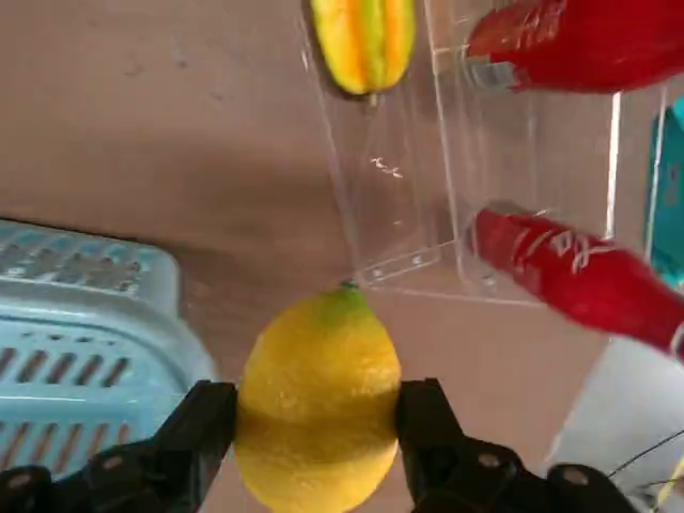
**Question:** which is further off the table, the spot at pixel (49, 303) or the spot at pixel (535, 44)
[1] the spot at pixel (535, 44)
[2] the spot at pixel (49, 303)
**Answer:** 2

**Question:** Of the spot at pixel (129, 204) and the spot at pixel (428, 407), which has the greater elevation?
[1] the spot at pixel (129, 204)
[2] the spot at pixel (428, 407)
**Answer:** 2

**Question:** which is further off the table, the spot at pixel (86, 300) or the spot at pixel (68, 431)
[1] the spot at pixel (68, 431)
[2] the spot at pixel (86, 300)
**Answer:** 2

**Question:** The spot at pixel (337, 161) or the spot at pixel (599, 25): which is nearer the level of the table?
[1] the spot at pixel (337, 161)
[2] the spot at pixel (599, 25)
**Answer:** 1

